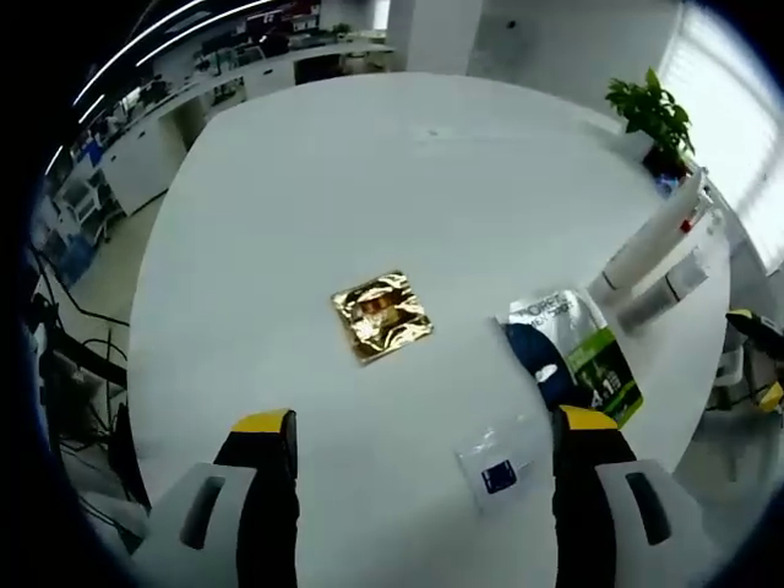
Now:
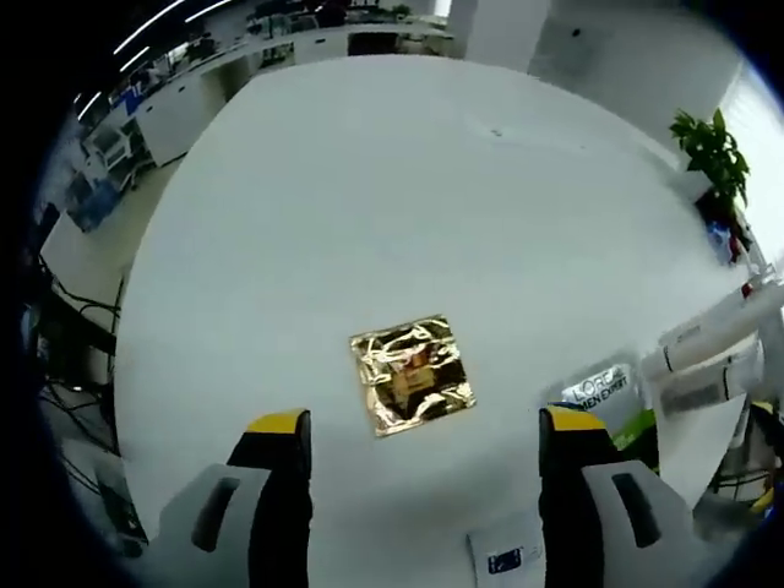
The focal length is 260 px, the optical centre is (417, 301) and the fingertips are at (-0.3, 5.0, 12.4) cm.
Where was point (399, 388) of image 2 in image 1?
[372, 325]
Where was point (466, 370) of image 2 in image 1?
[423, 306]
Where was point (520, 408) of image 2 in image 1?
[474, 330]
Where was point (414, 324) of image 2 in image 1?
[378, 278]
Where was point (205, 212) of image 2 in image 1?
[196, 233]
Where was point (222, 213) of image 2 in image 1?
[212, 231]
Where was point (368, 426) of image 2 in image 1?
[352, 358]
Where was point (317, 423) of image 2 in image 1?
[311, 364]
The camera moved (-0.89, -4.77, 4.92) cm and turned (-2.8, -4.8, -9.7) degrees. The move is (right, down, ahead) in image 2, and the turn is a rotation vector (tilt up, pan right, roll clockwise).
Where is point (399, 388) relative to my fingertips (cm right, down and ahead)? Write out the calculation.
In image 1: (372, 325)
Lens distortion: small
With the camera's turn undone = (372, 325) rotated by (2.8, 4.8, 9.7) degrees = (392, 306)
Parallax in y = 306 - 388 = -82 px
Pixels from centre = 306 - 301 = 5 px
Depth = (focal length · move down - pixels from centre · move ahead) / parallax = (260 · (-4.77) - 5 · 4.92) / (-82) = (-1240.2 - 24.6) / (-82) = -1264.8 / (-82) = 15.4 cm
Right of the camera ≈ -1.1 cm
Down from the camera ≈ 5.3 cm
Offset = (right, down, depth) - fingertips = (-1.1, 5.3, 15.4) - (-0.3, 5.0, 12.4) = (-0.8, 0.3, 3.0) cm
Between the fingers? no
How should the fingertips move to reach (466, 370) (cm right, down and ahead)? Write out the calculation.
In image 1: (423, 306)
Lens distortion: small
With the camera's turn undone = (423, 306) rotated by (2.8, 4.8, 9.7) degrees = (445, 296)
Parallax in y = 296 - 370 = -74 px
Pixels from centre = 296 - 301 = -5 px
Depth = (focal length · move down - pixels from centre · move ahead) / parallax = (260 · (-4.77) - (-5) · 4.92) / (-74) = (-1240.2 - (-24.6)) / (-74) = -1215.6 / (-74) = 16.4 cm
Right of the camera ≈ 3.2 cm
Down from the camera ≈ 4.5 cm
Offset = (right, down, depth) - fingertips = (3.2, 4.5, 16.4) - (-0.3, 5.0, 12.4) = (3.5, -0.5, 4.0) cm
Between the fingers? no
